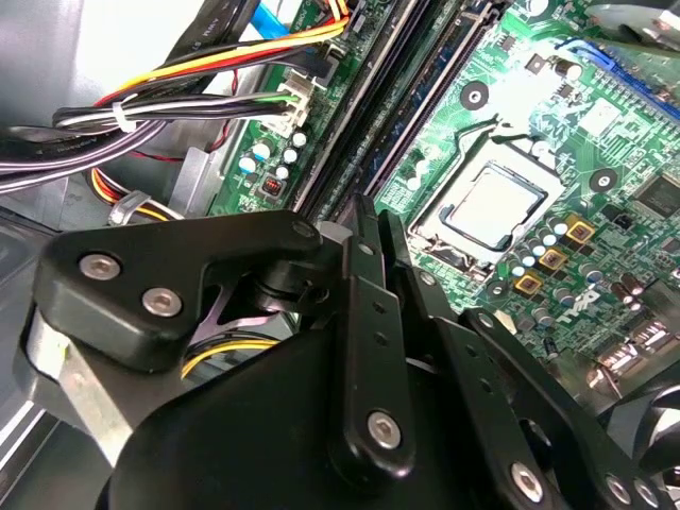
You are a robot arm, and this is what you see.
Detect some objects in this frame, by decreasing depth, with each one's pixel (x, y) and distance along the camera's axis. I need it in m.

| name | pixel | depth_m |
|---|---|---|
| green motherboard | [610, 226] | 0.207 |
| white power connector | [296, 85] | 0.166 |
| blue cable | [581, 48] | 0.155 |
| multicolored cable bundle | [135, 99] | 0.136 |
| blue cable | [264, 21] | 0.134 |

